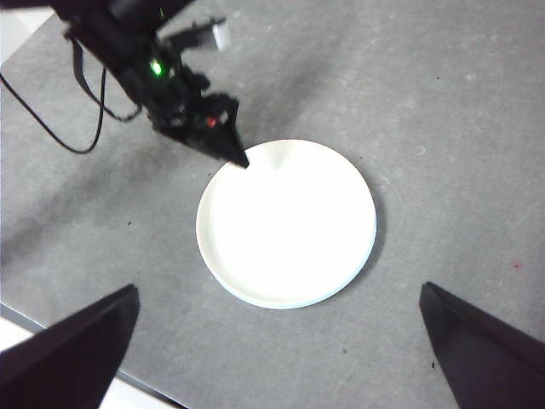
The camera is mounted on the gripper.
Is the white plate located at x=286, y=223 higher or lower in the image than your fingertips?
higher
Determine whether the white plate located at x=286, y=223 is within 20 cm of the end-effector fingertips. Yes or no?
no
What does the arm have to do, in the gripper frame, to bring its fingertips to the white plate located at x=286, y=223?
0.8 cm right, 11.7 cm down and 31.6 cm forward
